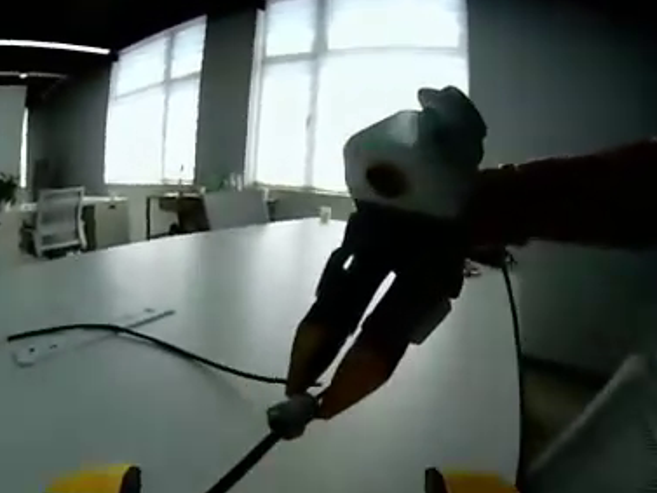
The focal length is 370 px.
| estimated depth of the surface at 389,23 | 2.47 m |
| measured depth of the gland at 293,413 | 0.18 m |
| distance from the surface at 9,234 to the gland at 293,413 | 3.56 m |
